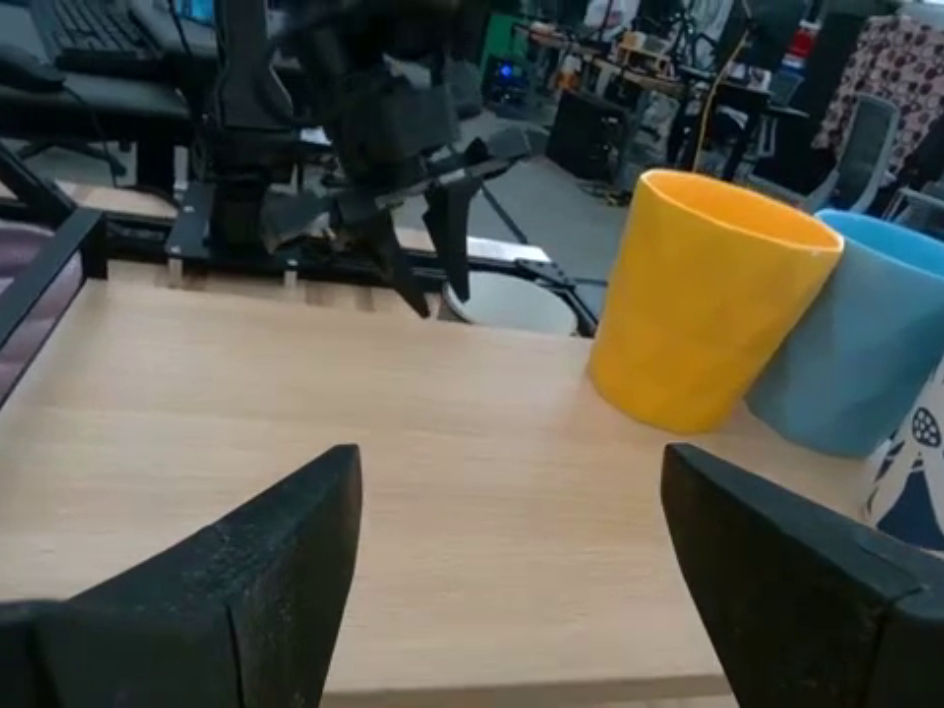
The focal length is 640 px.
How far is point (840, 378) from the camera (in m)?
0.286
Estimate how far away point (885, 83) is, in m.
3.970
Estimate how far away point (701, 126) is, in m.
3.818
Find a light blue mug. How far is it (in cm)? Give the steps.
Pixel: (832, 394)
Edge pixels: (826, 452), (912, 230)
Span in the image = sqrt((912 - 826)**2 + (452 - 230)**2) = 238 px
Actual span ~ 11.6 cm
Depth = focal length * actual span / span in the image = 640 * 11.6 / 238 = 31.2 cm
